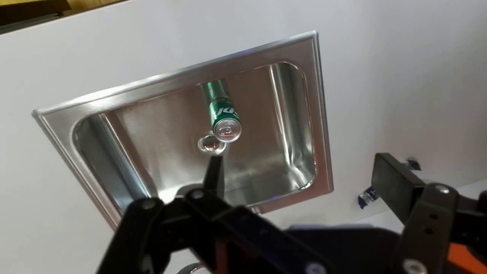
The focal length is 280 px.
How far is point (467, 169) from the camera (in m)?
0.697
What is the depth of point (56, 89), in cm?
43.3
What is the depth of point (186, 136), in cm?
62.1
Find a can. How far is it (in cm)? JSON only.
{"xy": [223, 116], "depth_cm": 52.2}
